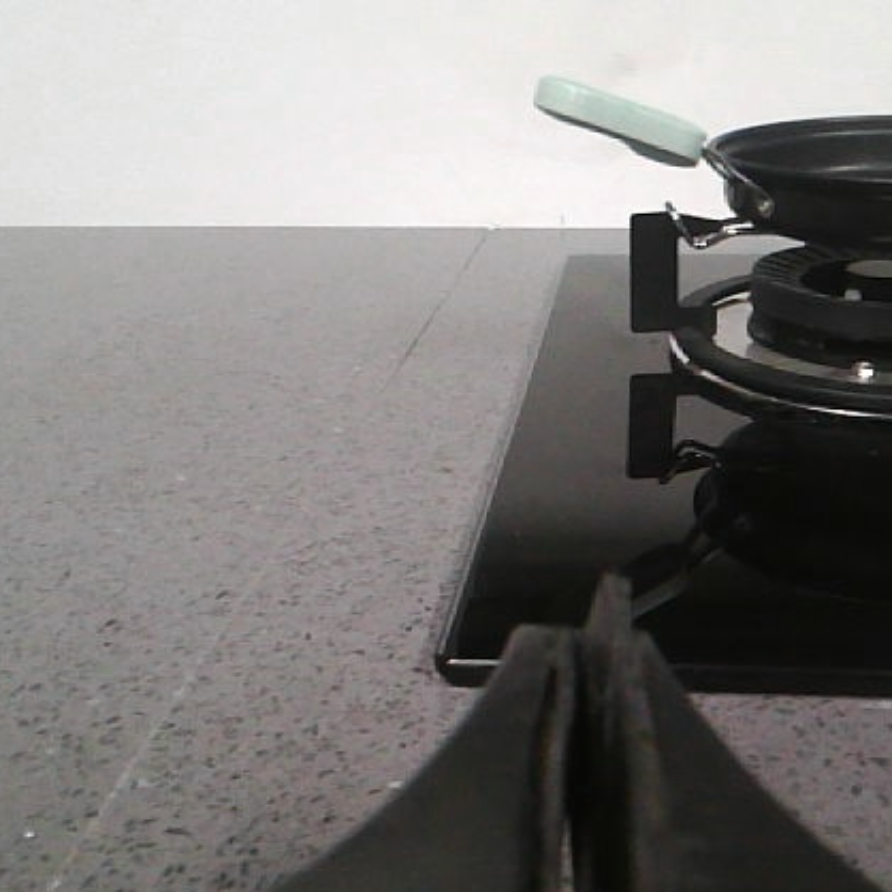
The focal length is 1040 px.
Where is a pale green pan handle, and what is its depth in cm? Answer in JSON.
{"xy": [664, 137], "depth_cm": 36.7}
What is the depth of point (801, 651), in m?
0.259
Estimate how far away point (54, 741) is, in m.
0.236
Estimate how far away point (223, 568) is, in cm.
30.5
